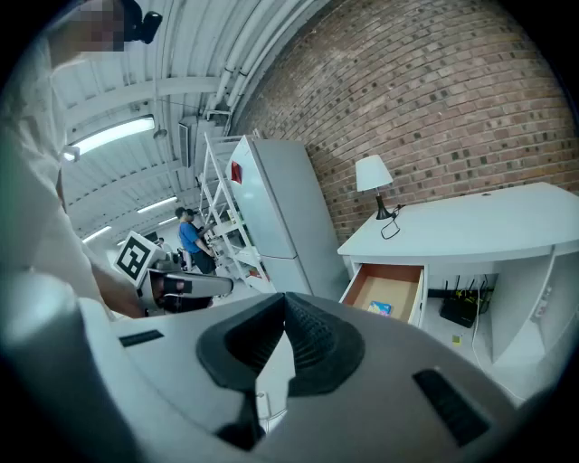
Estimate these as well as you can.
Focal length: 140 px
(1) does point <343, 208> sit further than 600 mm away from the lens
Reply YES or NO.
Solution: YES
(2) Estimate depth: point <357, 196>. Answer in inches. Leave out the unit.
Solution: 39.5
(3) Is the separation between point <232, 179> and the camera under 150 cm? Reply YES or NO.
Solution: YES
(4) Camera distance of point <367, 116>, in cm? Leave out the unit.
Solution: 69.5
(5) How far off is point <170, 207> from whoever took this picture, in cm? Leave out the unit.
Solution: 386.7
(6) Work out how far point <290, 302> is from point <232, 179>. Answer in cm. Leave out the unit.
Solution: 108.3
